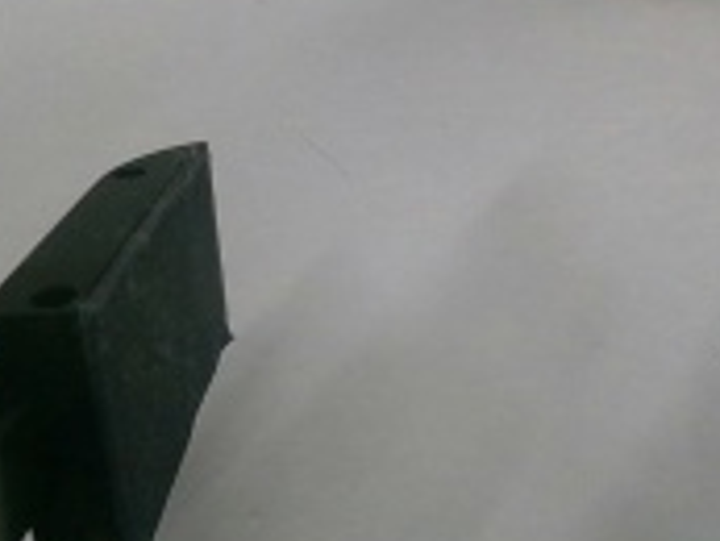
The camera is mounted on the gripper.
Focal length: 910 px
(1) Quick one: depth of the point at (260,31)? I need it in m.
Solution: 0.154 meters
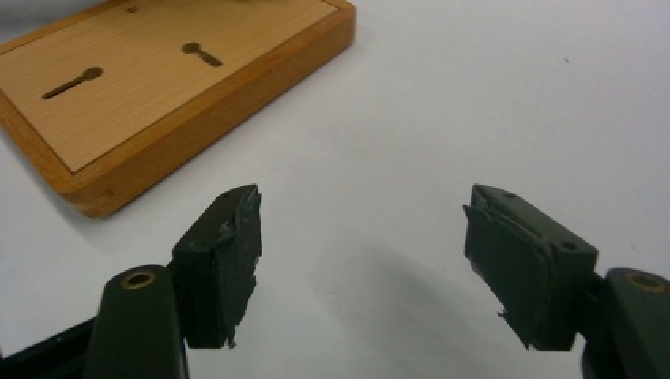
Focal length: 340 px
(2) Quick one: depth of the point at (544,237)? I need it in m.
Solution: 0.068 meters
